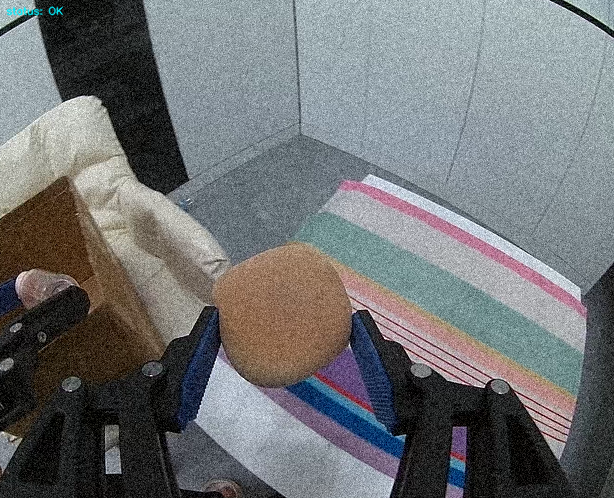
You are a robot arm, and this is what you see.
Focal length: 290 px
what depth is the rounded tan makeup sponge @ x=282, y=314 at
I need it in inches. 4.2 inches.
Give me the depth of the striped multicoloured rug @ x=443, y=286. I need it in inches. 15.9 inches.
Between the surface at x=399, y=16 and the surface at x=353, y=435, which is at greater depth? The surface at x=399, y=16.
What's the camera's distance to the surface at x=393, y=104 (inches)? 43.5 inches.
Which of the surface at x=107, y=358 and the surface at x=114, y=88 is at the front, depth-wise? The surface at x=107, y=358.
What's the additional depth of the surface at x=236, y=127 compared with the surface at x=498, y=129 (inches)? 16.3 inches.
